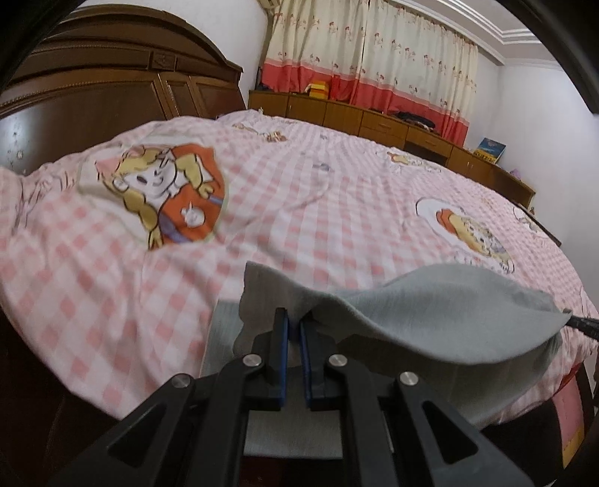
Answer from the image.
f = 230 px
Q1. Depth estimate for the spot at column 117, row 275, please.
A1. about 7.3 inches

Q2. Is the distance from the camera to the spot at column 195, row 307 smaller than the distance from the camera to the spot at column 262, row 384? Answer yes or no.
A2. no

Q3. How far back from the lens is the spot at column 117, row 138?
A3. about 13.7 inches

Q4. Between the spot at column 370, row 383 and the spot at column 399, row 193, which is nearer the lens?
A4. the spot at column 370, row 383

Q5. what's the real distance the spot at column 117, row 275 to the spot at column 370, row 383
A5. about 9.4 inches

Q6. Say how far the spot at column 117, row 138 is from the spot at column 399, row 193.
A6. about 26.7 inches

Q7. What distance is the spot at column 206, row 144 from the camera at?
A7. about 14.7 inches

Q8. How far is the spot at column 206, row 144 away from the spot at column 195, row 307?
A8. about 12.3 inches

